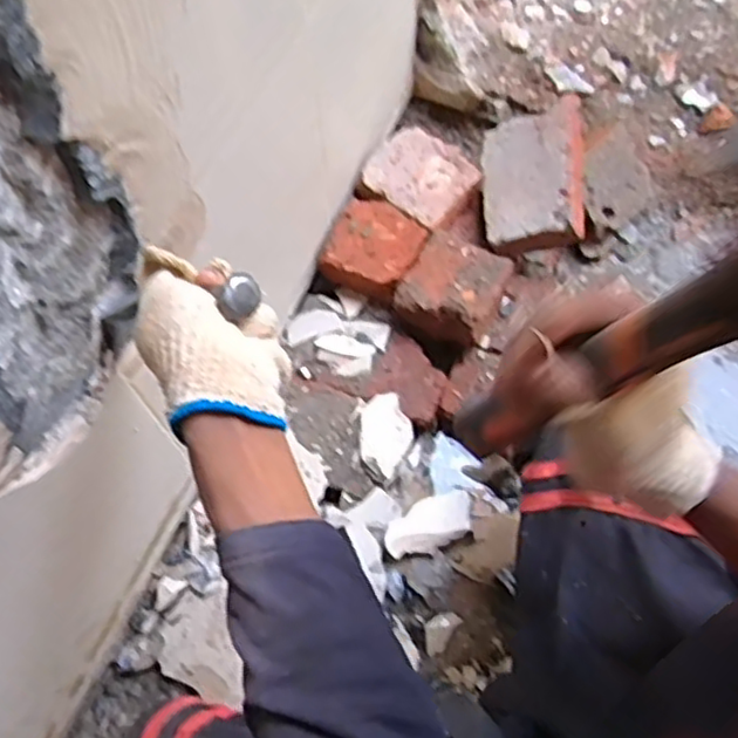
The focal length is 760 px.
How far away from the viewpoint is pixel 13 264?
0.447 meters

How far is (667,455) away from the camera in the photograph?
1.151 ft

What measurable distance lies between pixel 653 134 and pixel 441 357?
448 millimetres

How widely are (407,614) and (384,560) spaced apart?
0.201ft

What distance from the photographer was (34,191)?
440 millimetres

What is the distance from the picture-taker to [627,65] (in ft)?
3.464

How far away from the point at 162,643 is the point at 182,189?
46.9cm

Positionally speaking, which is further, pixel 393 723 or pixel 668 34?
pixel 668 34

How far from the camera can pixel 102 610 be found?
2.264 ft

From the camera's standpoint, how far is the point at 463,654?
30.71 inches

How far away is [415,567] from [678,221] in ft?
1.877

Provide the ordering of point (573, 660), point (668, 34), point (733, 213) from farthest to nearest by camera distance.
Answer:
point (668, 34), point (733, 213), point (573, 660)

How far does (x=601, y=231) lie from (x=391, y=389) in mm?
333

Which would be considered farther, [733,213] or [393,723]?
[733,213]

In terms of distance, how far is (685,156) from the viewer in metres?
1.003

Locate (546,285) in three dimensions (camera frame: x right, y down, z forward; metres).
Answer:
(0.217, -0.103, 0.930)

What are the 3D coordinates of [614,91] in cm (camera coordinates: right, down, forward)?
(33.9, -38.3, 104.9)

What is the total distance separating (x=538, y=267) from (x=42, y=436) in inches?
25.39

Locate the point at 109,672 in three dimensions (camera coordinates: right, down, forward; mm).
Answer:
(-262, 307, 766)

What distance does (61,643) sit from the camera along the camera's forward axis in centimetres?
64.2

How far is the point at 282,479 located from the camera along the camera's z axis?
1.325ft

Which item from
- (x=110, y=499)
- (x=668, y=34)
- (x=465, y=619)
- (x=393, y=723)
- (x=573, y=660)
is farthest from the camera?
(x=668, y=34)

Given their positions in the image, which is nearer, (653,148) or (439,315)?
(439,315)
